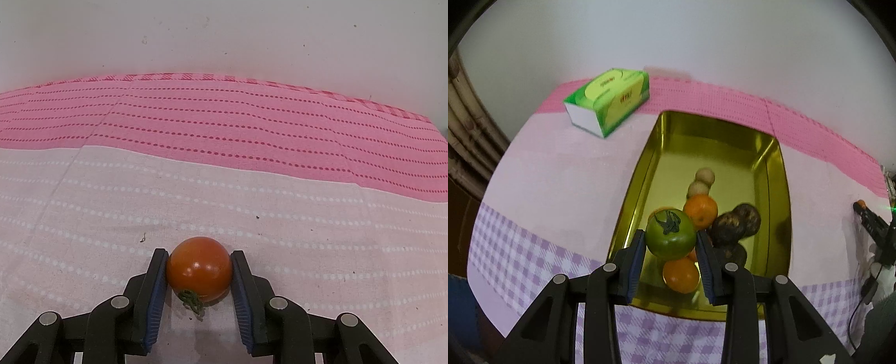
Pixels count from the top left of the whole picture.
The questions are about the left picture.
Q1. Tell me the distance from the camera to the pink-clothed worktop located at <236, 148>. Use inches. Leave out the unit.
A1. 7.7

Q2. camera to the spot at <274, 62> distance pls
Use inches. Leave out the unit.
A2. 10.7

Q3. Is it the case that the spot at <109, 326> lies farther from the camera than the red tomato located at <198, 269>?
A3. no

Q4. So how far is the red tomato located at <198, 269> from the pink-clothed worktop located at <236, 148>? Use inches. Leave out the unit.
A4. 4.6

